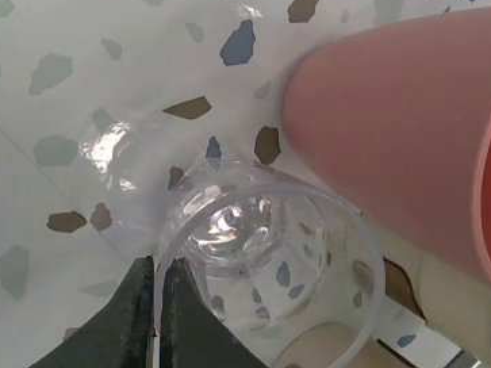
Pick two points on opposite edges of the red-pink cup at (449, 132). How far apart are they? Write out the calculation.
Physical span: about 6.9 cm
Endpoints: (449, 14), (449, 264)
Span in pixels = 264 - 14 = 250 px
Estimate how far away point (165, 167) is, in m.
0.202
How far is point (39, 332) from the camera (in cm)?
20.0
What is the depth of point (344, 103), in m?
0.166
